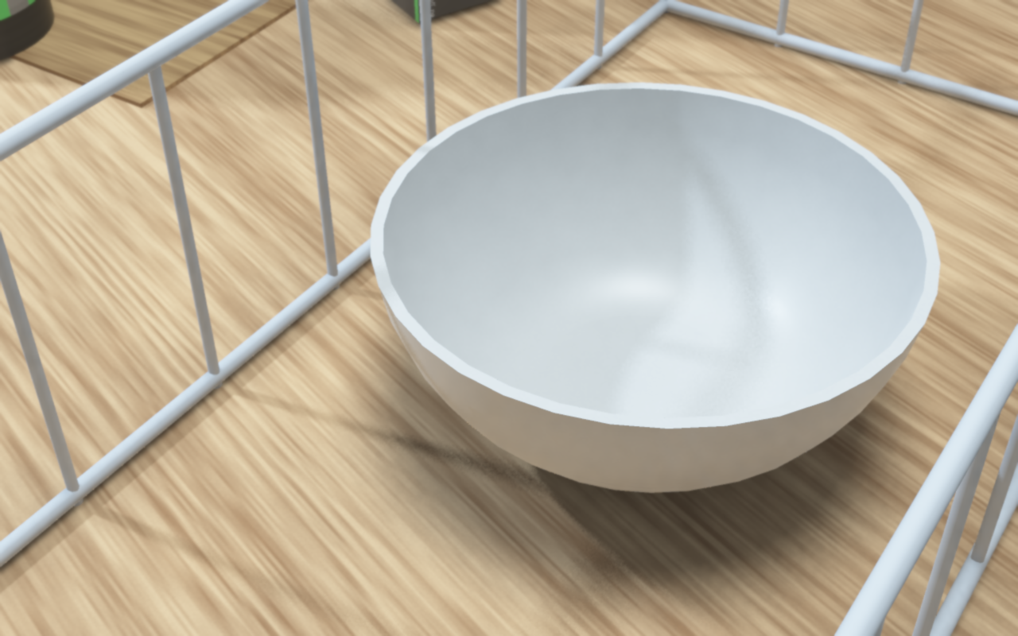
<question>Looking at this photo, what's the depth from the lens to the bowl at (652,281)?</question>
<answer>It's 0.391 meters away.</answer>
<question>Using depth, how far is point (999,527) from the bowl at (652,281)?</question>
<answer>Somewhere around 0.117 meters.</answer>
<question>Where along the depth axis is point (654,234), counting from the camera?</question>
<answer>About 0.392 meters from the camera.</answer>
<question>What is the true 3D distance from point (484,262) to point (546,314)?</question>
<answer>0.023 meters or so.</answer>
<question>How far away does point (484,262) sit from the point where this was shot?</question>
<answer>0.377 meters from the camera.</answer>
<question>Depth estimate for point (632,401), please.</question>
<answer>The depth is 0.358 meters.</answer>
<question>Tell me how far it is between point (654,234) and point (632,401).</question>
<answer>They're about 0.058 meters apart.</answer>
